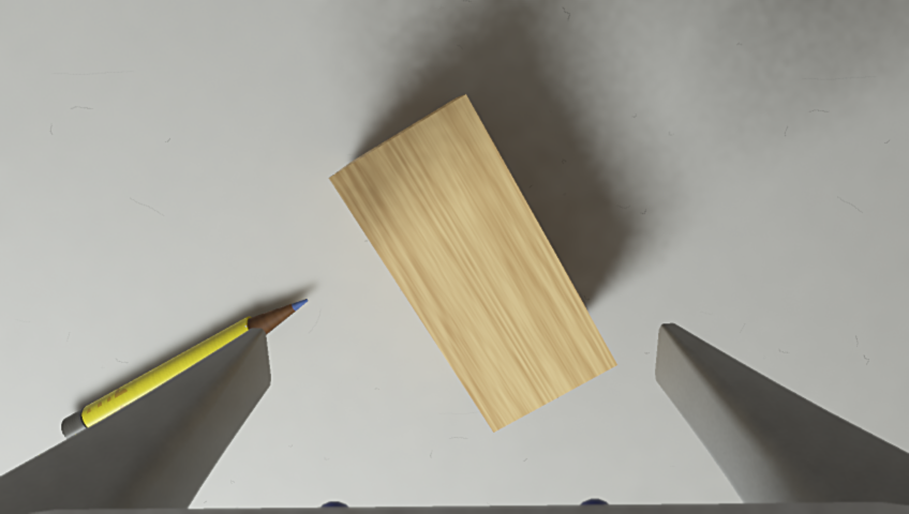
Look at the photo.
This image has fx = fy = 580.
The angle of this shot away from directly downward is 15 deg.
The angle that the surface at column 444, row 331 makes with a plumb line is 90 deg.
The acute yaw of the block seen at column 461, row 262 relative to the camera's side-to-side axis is 60 deg.
